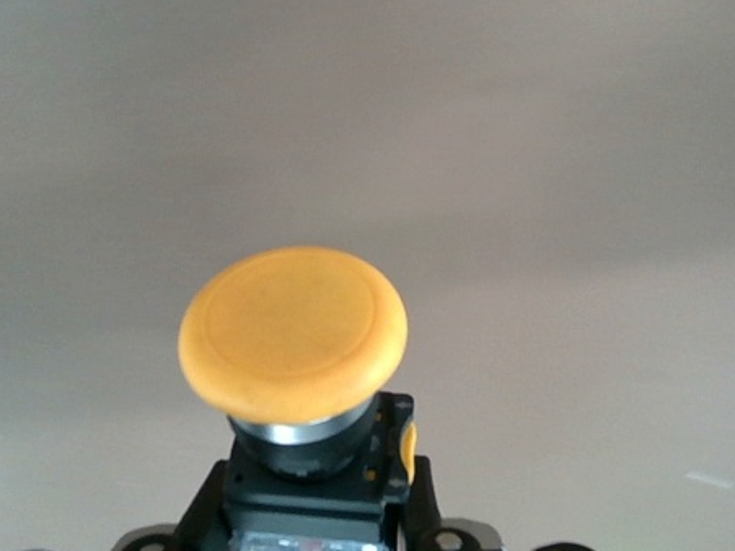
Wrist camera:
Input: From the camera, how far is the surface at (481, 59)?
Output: 18.6 cm
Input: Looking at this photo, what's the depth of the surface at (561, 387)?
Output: 27.5 cm
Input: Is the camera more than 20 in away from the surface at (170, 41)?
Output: nope
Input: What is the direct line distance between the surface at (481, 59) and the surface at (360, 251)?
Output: 8.3 cm
